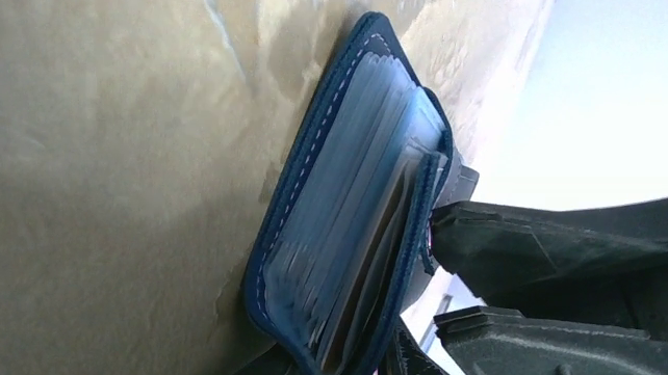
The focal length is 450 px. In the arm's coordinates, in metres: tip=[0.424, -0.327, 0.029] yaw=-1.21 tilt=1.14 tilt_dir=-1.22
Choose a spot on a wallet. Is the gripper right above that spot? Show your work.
Wallet: at (375, 169)
Going straight down, the gripper lands at: (354, 318)
Error right in the picture ≈ 0.018 m
Error up in the picture ≈ 0.049 m
Picture right, in the arm's axes = (cos(yaw), sin(yaw)) = (cos(-1.21), sin(-1.21)) = (0.353, -0.936)
Picture up, in the arm's axes = (-sin(yaw), cos(yaw)) = (0.936, 0.353)
Move = error right * picture right + error up * picture up = 0.018 * (0.353, -0.936) + 0.049 * (0.936, 0.353) = (0.052, 0.000) m
Target = tip + move = (0.424, -0.327) + (0.052, 0.000) = (0.476, -0.327) m
Length of the move = sqrt(0.052^2 + 0.000^2) = 0.052 m
Lined up (within 0.02 m)? 0.052 >= 0.02, so no
